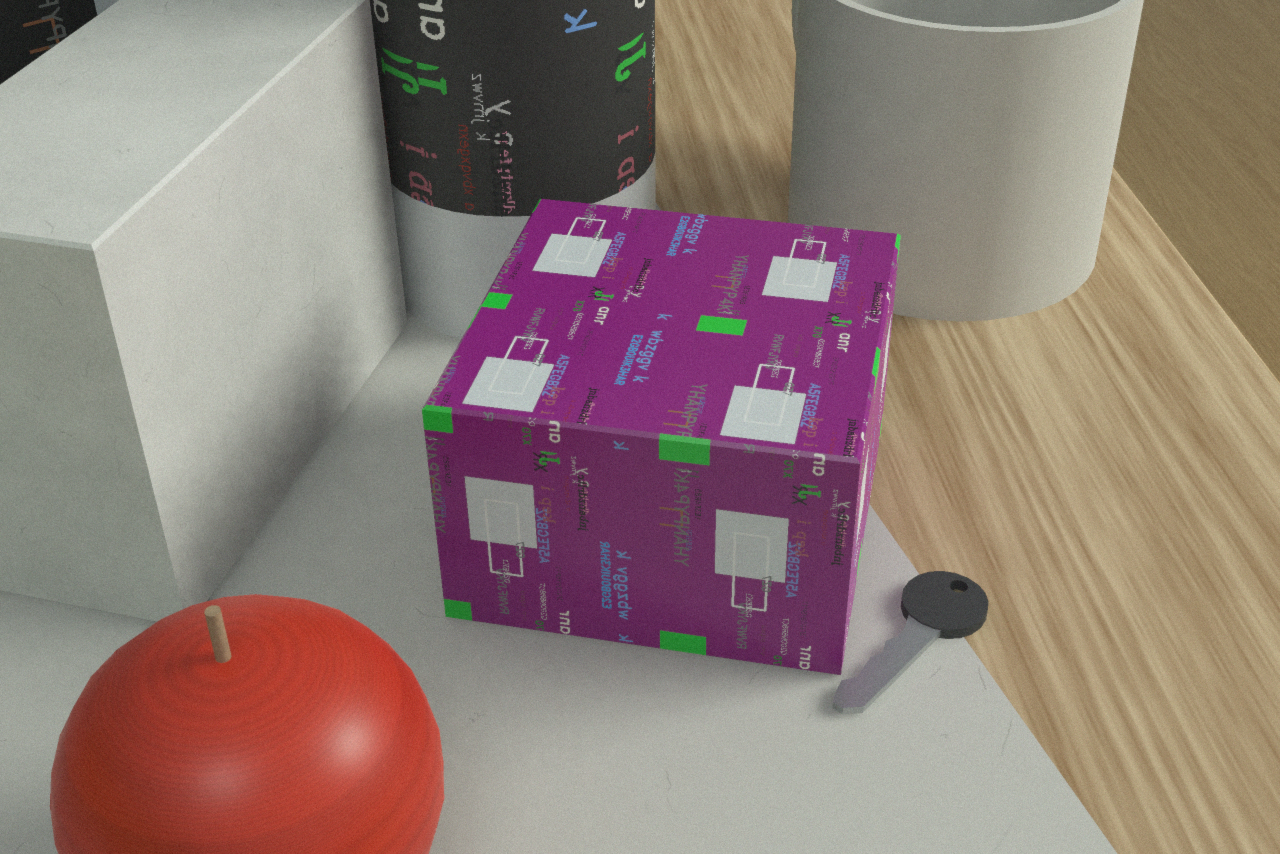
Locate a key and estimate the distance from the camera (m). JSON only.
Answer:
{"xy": [920, 631], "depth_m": 0.339}

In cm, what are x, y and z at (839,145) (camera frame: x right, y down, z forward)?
(5.4, -7.6, 42.8)

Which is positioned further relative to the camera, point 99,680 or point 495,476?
point 495,476

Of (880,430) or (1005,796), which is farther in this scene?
(880,430)

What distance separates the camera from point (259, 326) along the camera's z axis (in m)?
0.356

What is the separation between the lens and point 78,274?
293 mm

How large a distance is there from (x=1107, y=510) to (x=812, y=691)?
0.095 meters

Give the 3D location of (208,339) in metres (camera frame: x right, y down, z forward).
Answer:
(-0.091, -0.018, 0.334)

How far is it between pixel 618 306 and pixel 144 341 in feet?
0.321

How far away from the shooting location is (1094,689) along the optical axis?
1.078ft

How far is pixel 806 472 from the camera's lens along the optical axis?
301 millimetres

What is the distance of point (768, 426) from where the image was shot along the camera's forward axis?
0.306m

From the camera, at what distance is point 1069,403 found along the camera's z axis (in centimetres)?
41.0

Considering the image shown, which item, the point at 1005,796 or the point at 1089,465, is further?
the point at 1089,465

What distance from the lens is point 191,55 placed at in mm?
356

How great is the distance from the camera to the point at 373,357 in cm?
42.2

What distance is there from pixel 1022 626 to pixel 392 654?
144 mm

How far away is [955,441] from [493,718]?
14.3 cm
